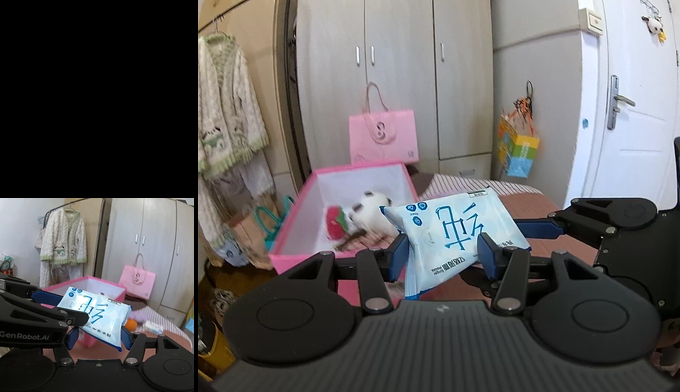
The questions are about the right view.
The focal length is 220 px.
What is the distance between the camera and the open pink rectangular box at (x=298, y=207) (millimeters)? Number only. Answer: 319
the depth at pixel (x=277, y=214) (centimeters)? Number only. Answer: 102.5
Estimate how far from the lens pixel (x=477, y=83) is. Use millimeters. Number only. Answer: 1151
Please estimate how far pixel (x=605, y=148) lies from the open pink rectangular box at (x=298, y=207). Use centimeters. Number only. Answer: 100.3
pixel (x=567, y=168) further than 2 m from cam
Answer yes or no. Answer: No.
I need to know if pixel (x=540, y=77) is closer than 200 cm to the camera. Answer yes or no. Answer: Yes.
